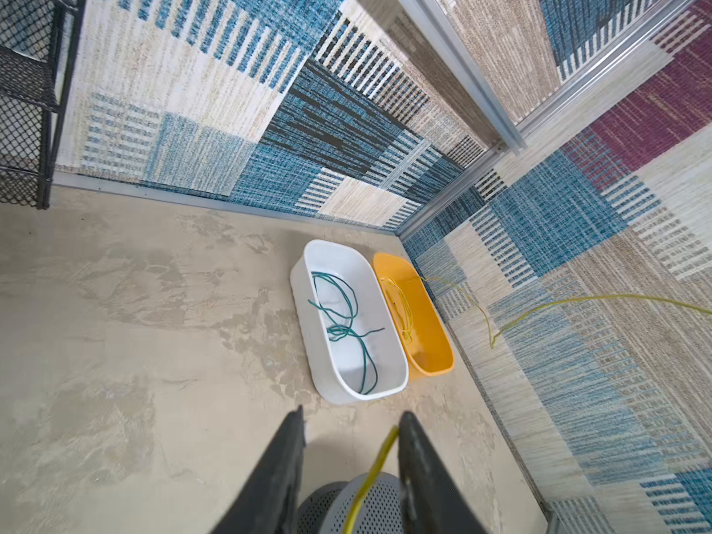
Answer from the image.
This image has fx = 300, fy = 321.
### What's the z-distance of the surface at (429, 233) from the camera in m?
About 0.911 metres

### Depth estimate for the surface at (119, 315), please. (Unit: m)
About 0.312 metres

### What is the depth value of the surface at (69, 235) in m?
About 0.317 metres

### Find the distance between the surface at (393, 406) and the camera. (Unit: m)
About 0.521 metres

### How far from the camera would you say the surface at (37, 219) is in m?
About 0.305 metres

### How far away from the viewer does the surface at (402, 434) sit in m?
About 0.089 metres

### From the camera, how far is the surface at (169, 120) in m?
About 0.376 metres

